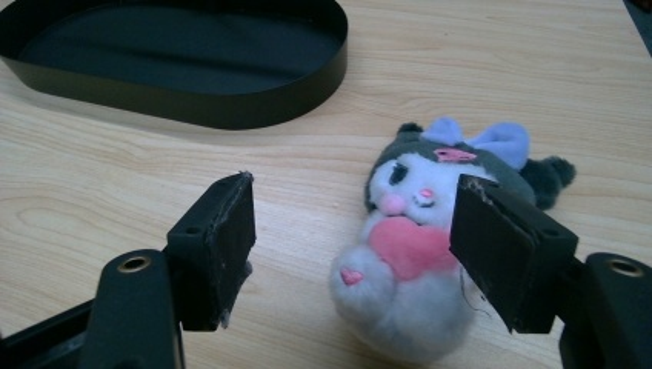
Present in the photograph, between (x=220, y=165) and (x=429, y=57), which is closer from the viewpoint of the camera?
(x=220, y=165)

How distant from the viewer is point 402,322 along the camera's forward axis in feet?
0.358

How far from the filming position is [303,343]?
0.475 ft

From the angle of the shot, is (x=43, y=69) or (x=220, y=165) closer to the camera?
(x=220, y=165)

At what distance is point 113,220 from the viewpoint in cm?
18.6

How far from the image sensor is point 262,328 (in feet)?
0.490

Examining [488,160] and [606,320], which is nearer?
[606,320]

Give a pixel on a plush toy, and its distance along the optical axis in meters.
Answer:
(415, 254), 0.115 meters

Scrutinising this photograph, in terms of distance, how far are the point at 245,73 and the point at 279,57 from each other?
3.1 centimetres

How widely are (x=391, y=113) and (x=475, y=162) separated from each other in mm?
99

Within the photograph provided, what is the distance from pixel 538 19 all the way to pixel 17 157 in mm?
425

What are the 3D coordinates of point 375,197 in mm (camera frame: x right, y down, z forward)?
(22, 6, 147)

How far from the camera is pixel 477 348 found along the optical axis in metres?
0.142

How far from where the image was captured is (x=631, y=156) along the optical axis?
20.1 cm

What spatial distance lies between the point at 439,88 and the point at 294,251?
16.3 centimetres

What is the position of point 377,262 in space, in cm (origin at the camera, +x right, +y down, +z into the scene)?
(1.8, 2.7, 11.6)

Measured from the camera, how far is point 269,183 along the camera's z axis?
0.198 m

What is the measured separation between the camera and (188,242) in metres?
0.066
